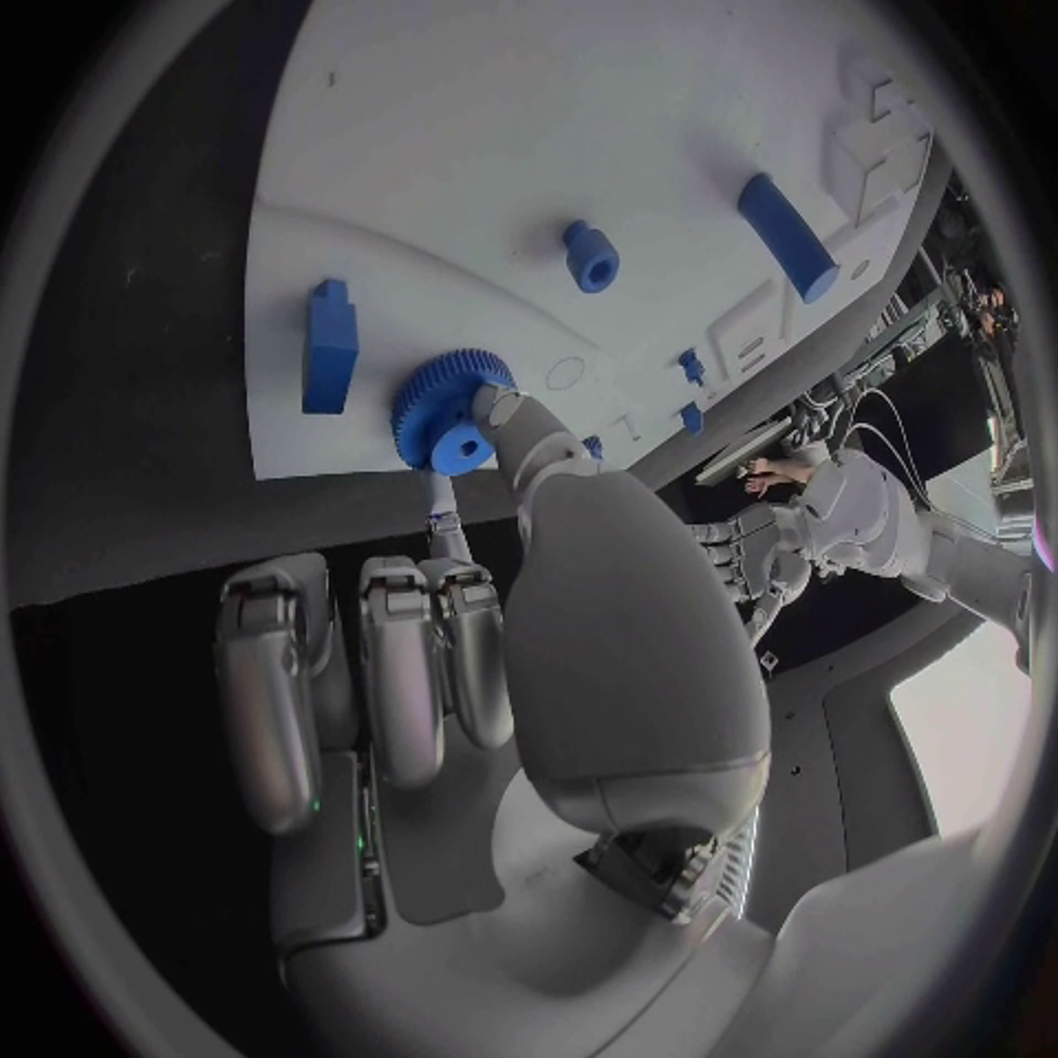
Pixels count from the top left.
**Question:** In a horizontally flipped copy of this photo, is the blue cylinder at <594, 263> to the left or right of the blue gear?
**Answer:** Left.

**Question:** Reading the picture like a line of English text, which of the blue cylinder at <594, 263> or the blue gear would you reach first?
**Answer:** The blue gear.

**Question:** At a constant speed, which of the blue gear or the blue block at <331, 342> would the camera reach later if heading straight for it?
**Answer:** The blue gear.

